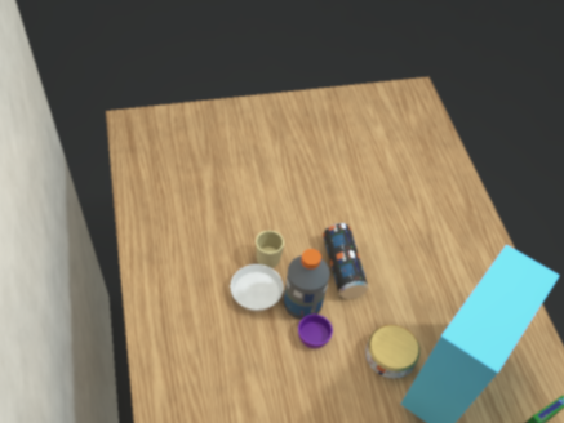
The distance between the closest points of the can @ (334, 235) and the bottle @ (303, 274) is 0.026m.
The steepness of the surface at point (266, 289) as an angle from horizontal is 0°.
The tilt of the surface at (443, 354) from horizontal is 90°.
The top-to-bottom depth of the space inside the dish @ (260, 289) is 0.015m.
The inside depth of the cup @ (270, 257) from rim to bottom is 0.045m.
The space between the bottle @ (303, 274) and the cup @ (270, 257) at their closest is 0.051m.
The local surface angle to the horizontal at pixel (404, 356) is 0°.
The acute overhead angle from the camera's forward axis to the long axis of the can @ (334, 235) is 16°.
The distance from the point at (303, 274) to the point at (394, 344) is 0.192m.
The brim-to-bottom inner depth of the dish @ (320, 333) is 0.020m.
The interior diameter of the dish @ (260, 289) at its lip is 0.089m.
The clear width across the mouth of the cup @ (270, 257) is 0.046m.
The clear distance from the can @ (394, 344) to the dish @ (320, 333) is 0.060m.
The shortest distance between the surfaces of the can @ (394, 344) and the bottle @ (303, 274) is 0.097m.
